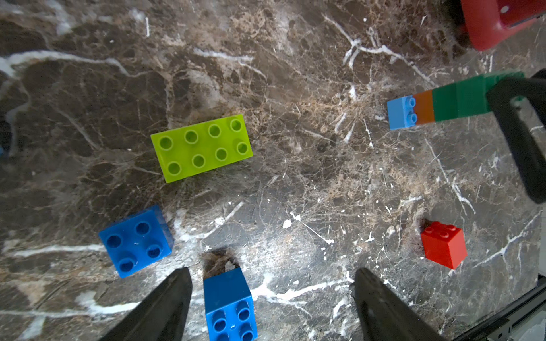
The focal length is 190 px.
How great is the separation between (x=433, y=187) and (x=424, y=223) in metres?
0.049

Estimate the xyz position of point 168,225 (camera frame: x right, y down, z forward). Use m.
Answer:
(-0.078, 0.040, 0.147)

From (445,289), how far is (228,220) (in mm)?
353

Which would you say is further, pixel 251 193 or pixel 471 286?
pixel 471 286

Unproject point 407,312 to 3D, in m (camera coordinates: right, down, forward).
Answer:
(0.048, 0.046, 0.066)

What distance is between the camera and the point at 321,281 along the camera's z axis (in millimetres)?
204

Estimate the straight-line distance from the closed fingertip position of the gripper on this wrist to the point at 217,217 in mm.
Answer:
80

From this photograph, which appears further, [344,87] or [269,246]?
[344,87]

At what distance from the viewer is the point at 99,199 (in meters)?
0.131

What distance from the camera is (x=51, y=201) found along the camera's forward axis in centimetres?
12.2

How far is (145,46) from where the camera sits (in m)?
0.137

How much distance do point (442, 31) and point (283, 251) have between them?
1.136ft

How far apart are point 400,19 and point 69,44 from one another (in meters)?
0.321

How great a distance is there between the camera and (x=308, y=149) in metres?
0.191

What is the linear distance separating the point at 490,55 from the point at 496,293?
393 millimetres

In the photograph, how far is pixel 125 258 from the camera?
0.118 m

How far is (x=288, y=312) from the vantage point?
0.624 ft

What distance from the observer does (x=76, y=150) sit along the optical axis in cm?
12.6

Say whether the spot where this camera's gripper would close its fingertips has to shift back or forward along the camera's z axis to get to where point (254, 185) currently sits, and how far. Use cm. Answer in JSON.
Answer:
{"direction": "forward", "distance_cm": 7.6}

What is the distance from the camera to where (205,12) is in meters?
0.151

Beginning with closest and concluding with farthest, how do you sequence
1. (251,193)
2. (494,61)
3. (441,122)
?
1. (251,193)
2. (441,122)
3. (494,61)

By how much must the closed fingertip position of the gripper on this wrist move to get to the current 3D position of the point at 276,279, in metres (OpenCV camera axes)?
(0.006, 0.047, 0.088)

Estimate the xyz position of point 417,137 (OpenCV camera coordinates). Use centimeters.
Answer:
(19.3, -4.0, 25.1)

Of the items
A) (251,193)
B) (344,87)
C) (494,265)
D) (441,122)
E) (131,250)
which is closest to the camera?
(131,250)

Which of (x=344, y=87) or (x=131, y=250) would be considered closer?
(x=131, y=250)

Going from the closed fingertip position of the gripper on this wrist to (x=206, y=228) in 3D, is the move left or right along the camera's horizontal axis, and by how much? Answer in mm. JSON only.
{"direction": "left", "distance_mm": 53}

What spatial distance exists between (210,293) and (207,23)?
19.5cm
